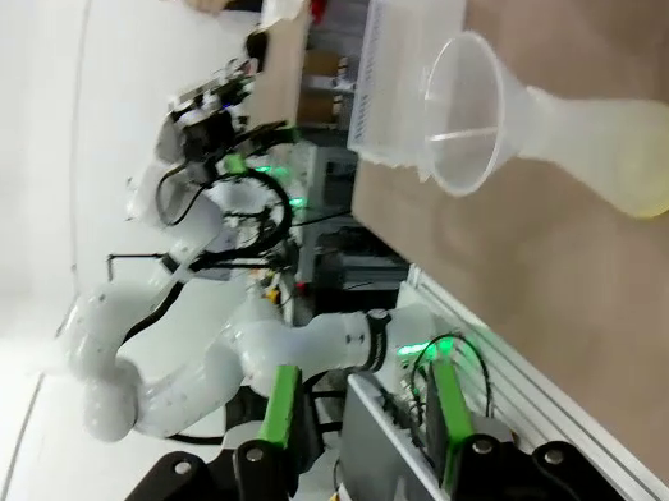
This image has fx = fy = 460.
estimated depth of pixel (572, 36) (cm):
42.5
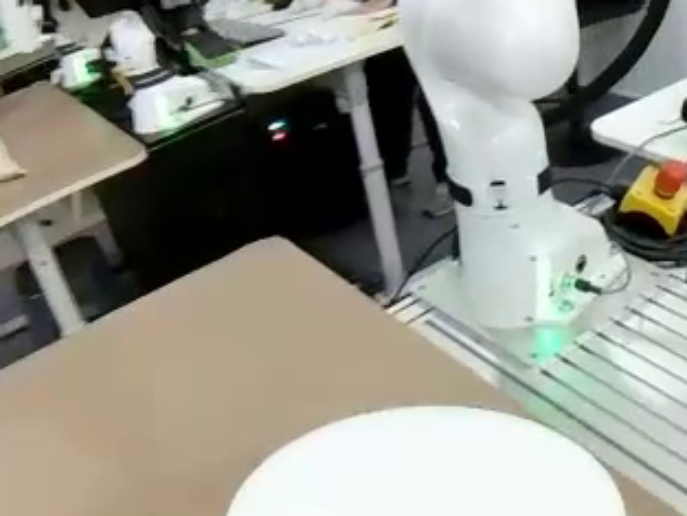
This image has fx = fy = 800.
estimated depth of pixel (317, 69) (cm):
189.7
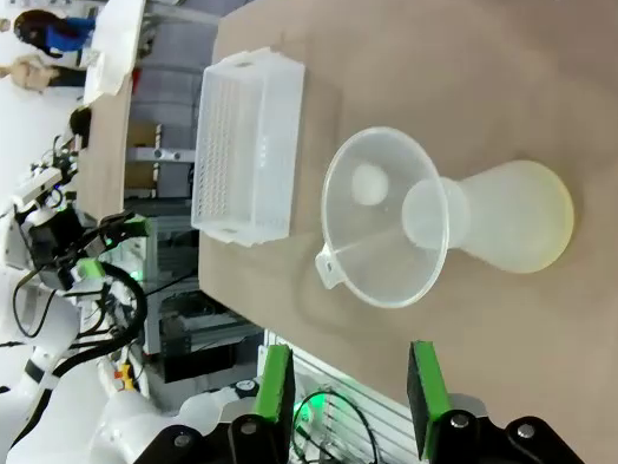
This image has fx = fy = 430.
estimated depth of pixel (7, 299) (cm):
48.6
